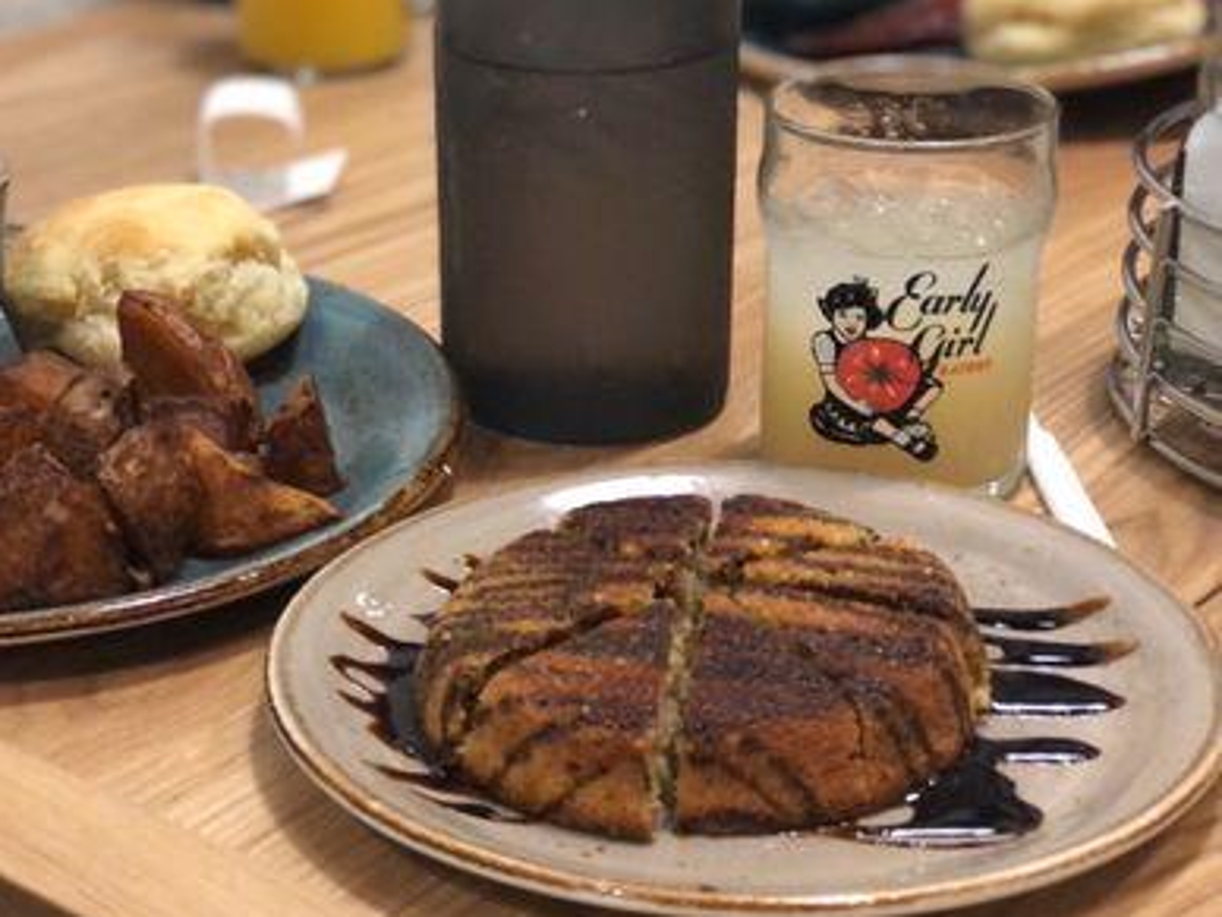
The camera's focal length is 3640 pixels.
Where along the depth axis is the brown plastic tumbler, counting from the camera?
A) 8.810 metres
B) 4.307 metres
C) 2.106 metres
D) 1.029 metres
-> D
Where along the depth axis is the pancake with sauce, counting from the camera?
A) 0.531 metres
B) 0.868 metres
-> B
Where along the depth axis is the glass of orange juice seen at [905, 269], counting from the camera?
A) 1.882 metres
B) 0.979 metres
-> B
Can the hand, opened 0.1 metres, get around the glass of orange juice seen at [905, 269]?
A) No
B) Yes
-> B
Between the pancake with sauce and the glass of orange juice seen at [905, 269], who has larger size in reality?
A) the pancake with sauce
B) the glass of orange juice
-> A
